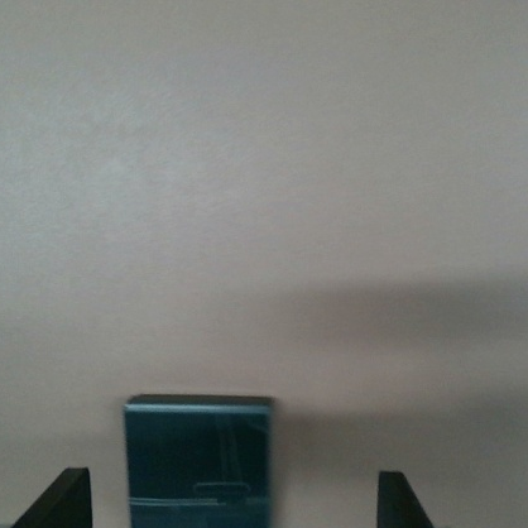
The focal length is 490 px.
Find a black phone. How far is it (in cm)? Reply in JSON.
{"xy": [198, 478], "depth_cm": 24.1}
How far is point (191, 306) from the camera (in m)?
0.245
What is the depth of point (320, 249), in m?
0.238
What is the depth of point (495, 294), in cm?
23.6
